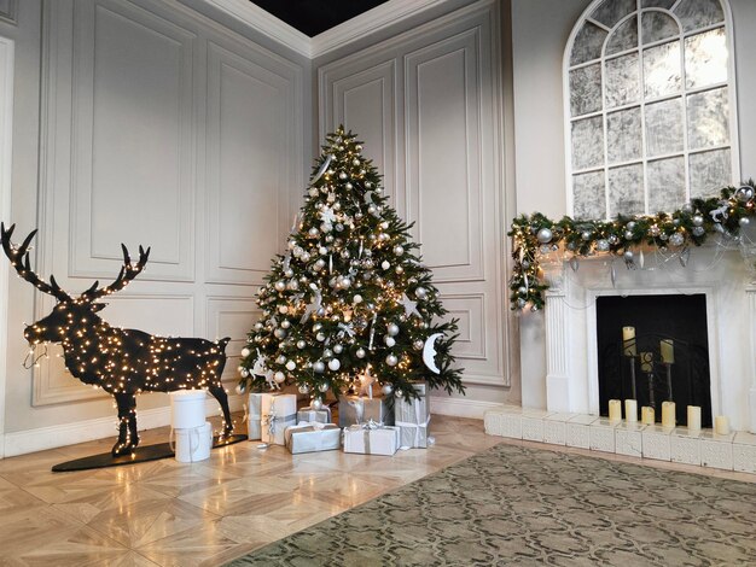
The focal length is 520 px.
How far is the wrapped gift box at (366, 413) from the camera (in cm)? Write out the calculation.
Endpoints: (338, 412), (394, 412)
True size ≈ 37.3 cm
Apparent size = 394 - 338 = 56 px
Distance = focal length · true size / apparent size = 520 · 37.3 / 56 = 346.4 cm
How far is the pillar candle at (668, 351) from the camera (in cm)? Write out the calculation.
Endpoints: (666, 338), (667, 364)
True size ≈ 16.5 cm
Apparent size = √((667 - 666)² + (364 - 338)²) = 26 px
Distance = focal length · true size / apparent size = 520 · 16.5 / 26 = 330.0 cm
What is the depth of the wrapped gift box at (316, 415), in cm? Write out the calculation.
Endpoints: (296, 414), (331, 414)
True size ≈ 23.9 cm
Apparent size = 331 - 296 = 35 px
Distance = focal length · true size / apparent size = 520 · 23.9 / 35 = 355.1 cm
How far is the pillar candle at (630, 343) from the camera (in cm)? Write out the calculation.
Endpoints: (628, 326), (630, 357)
True size ≈ 20.8 cm
Apparent size = √((630 - 628)² + (357 - 326)²) = 31 px
Distance = focal length · true size / apparent size = 520 · 20.8 / 31 = 348.9 cm
